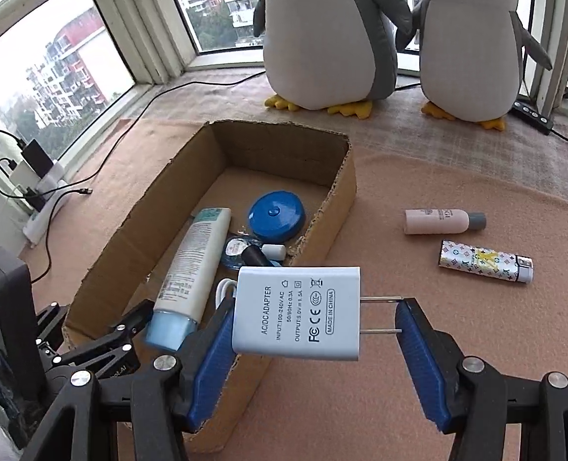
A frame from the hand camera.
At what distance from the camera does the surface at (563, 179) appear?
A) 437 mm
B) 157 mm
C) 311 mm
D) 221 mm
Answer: D) 221 mm
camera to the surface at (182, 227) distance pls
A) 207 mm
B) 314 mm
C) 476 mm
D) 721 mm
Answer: B) 314 mm
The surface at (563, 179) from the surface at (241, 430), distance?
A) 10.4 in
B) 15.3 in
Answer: B) 15.3 in
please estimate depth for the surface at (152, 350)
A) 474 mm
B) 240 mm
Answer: B) 240 mm
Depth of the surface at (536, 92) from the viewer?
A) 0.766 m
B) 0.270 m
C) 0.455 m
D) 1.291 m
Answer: B) 0.270 m
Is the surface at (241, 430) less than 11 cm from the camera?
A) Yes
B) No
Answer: B) No
